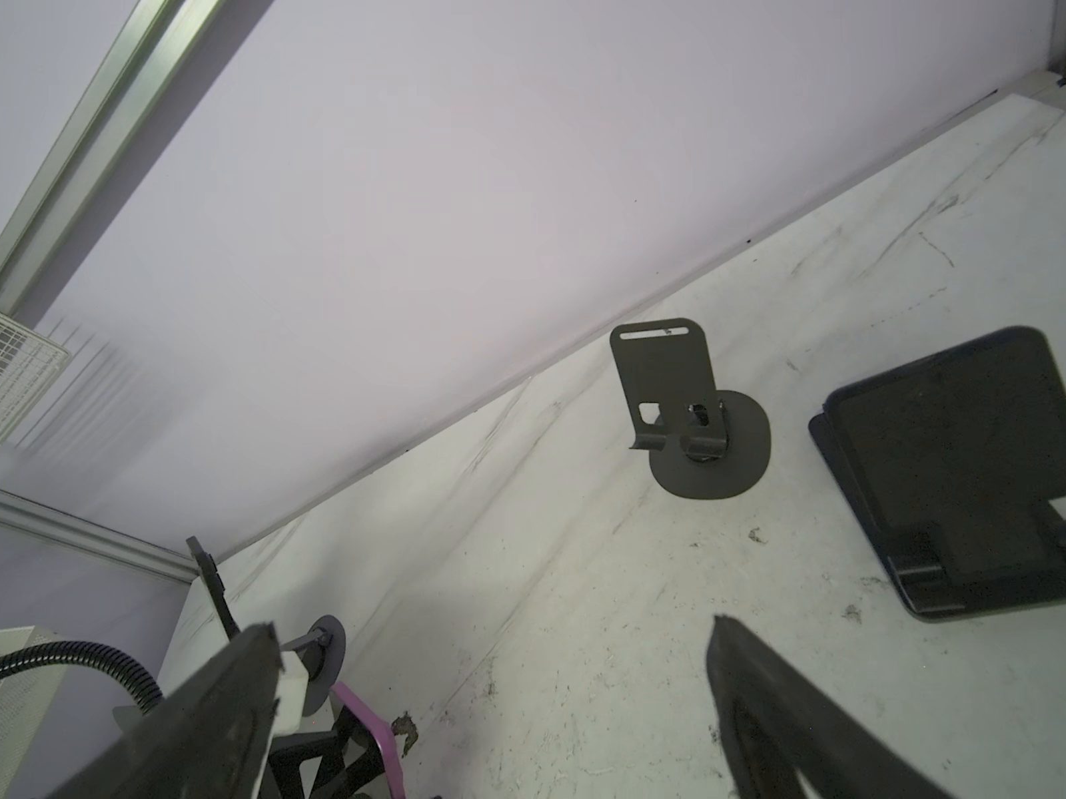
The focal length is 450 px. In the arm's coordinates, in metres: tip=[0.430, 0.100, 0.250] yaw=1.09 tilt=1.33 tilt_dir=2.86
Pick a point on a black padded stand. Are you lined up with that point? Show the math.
Black padded stand: pixel (949, 442)
Spot straight below the gripper: (776, 770)
Error right in the picture ≈ 0.121 m
Error up in the picture ≈ 0.079 m
Picture right, in the arm's axes = (cos(yaw), sin(yaw)) = (cos(1.09), sin(1.09)) = (0.462, 0.887)
Picture up, in the arm's axes = (-sin(yaw), cos(yaw)) = (-0.887, 0.462)
Move = error right * picture right + error up * picture up = 0.121 * (0.462, 0.887) + 0.079 * (-0.887, 0.462) = (-0.014, 0.144) m
New position = tip + move = (0.430, 0.100) + (-0.014, 0.144) = (0.416, 0.244) m
Distance to move = sqrt((-0.014)^2 + 0.144^2) = 0.145 m
Lined up (within 0.02 m)? 0.145 >= 0.02, so no
